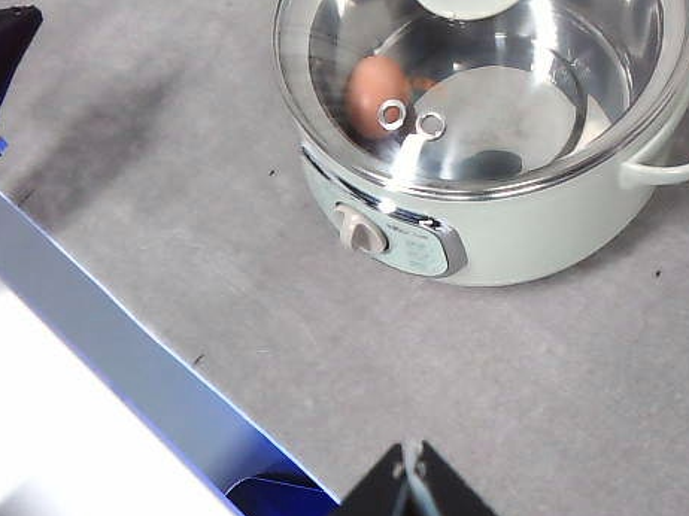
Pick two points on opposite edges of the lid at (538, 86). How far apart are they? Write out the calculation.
Actual size: about 21.8 cm
Edge pixels: (284, 86), (679, 86)
Apparent size = 679 - 284 = 395 px
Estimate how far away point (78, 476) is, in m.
0.47
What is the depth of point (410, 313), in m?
0.48
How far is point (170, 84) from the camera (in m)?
0.58
